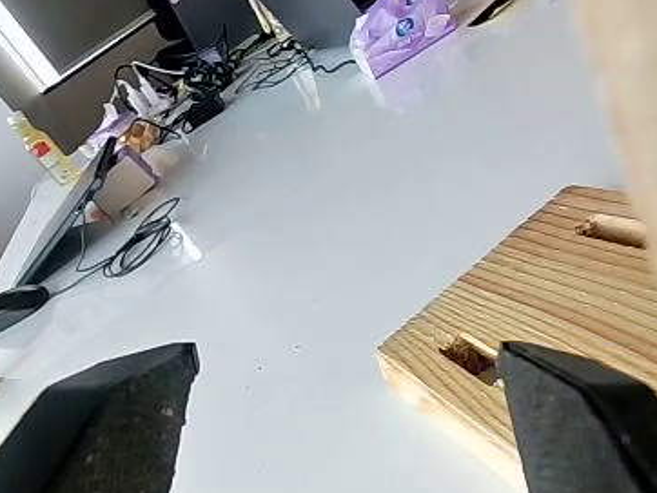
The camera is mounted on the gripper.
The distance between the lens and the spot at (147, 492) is 8 centimetres.
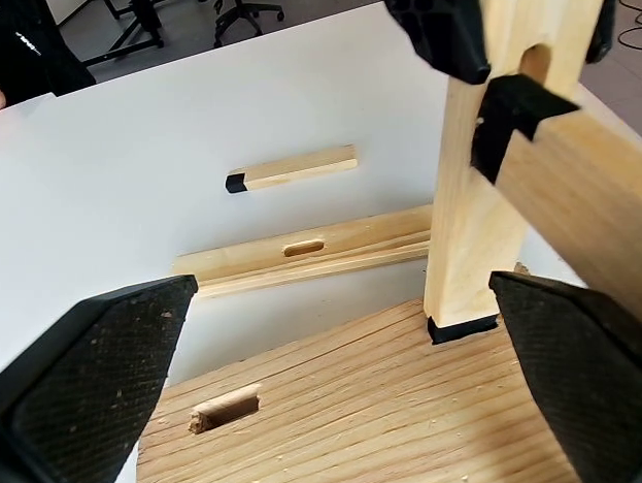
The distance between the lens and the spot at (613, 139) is 7 centimetres.
